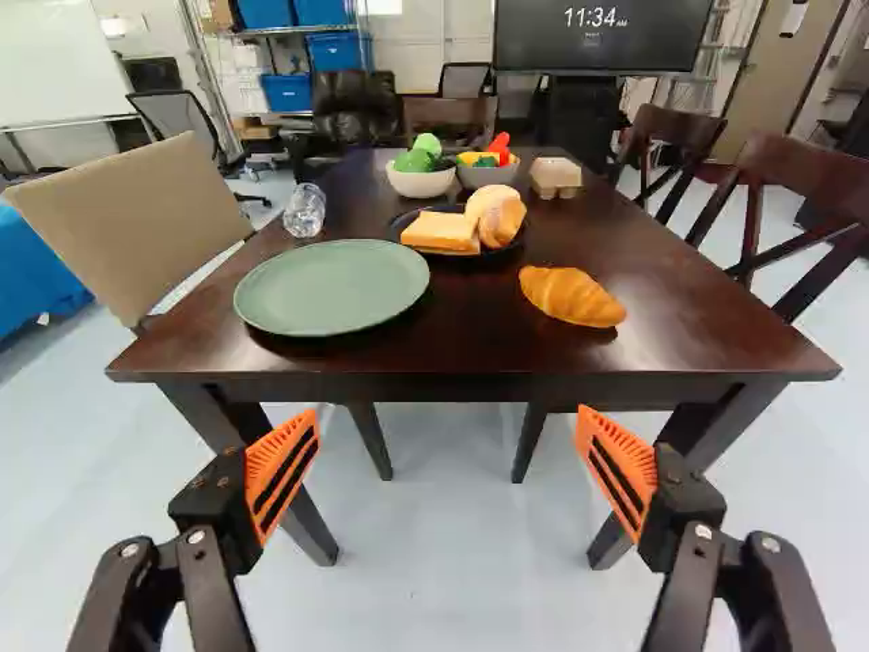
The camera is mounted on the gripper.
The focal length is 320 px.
Find the true width of the croissant. Roughly is fine. Reply in plain English.
Answer:
Roughly 0.07 m.
Okay, and how long is the croissant? Roughly is fine. Reply in plain English.
Answer:
Somewhere around 0.13 m.
Estimate how far the green plate lies from the table in the physical scene. Roughly is fine. Reply in plain English.
Answer:
Around 0.23 m, point to point.
Is the table nearer to the camera than the green plate, or the other way round? Reply in plain English.
Answer:
Going with the table.
